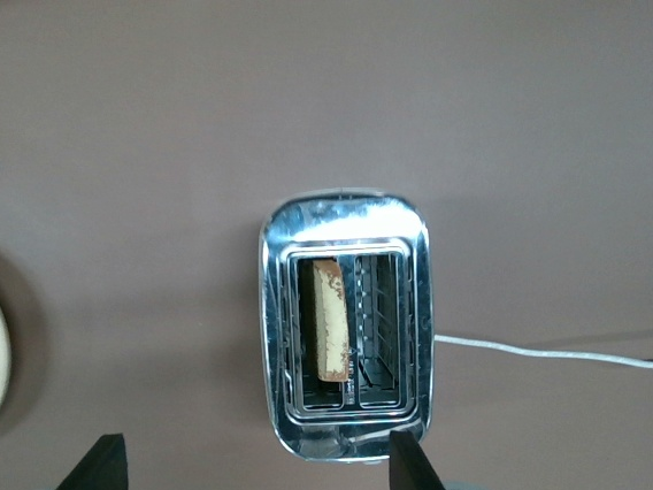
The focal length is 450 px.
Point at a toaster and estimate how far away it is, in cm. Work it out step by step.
Position in the image: (350, 221)
Edges: (341, 189), (352, 461)
Apparent span = √((352 − 341)² + (461 − 189)²) = 272 px
Real span ≈ 25.1 cm
Depth = focal length × real span ÷ apparent span = 450 × 25.1 ÷ 272 = 41.5 cm
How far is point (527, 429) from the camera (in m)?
0.592
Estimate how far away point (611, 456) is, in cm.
59.3
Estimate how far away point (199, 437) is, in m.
0.604
